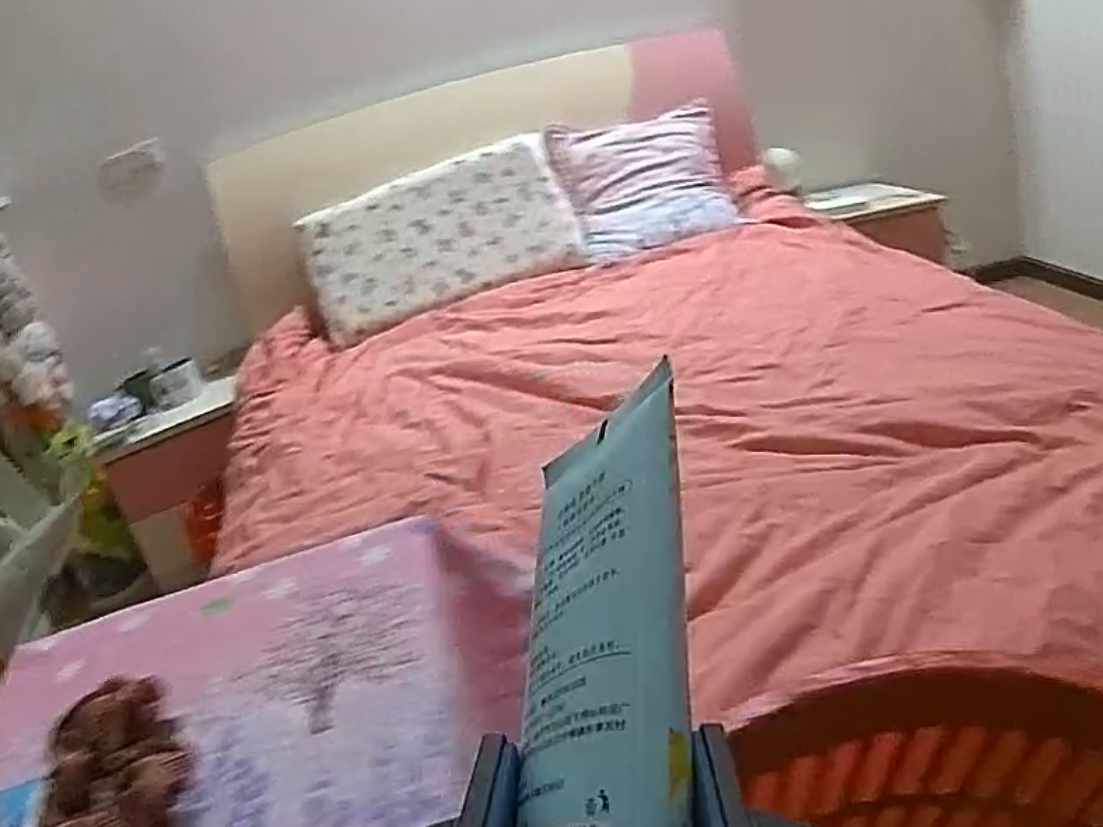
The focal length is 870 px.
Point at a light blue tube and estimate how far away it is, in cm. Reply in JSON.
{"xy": [603, 817], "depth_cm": 9.5}
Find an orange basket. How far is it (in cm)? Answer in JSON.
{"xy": [1054, 817], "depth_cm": 31.4}
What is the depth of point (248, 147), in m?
1.854
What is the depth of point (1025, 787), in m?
0.320
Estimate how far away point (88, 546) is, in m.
2.008
